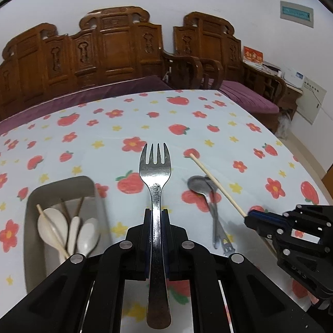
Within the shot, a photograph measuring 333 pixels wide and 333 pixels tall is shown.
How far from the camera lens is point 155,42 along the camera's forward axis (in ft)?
3.083

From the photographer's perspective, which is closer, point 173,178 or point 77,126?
point 173,178

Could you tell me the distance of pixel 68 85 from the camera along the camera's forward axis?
35.14 inches

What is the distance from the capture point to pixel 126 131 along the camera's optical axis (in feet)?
1.251

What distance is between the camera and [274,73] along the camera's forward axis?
1.182 metres

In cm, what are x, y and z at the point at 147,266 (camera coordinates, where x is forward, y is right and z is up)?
(6.7, -0.9, -5.0)

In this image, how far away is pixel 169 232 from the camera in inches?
3.50

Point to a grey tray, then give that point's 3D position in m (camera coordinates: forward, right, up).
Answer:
[35, 200], at (0.186, -0.208, -0.052)

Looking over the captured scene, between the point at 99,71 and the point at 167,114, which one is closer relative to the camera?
the point at 167,114

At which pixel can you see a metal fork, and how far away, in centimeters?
(155, 174), 14.9 centimeters

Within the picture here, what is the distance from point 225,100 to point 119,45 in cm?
88.5

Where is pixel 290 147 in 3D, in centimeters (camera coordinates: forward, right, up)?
(128.7, 130.1, 22.1)

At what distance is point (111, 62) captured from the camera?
924 mm

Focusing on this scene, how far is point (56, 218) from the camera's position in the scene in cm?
18.6

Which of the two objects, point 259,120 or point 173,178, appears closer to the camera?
point 173,178

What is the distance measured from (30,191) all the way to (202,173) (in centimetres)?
36.0

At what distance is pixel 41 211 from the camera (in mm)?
180

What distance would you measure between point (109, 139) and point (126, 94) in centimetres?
59.4

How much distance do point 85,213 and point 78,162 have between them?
0.131m
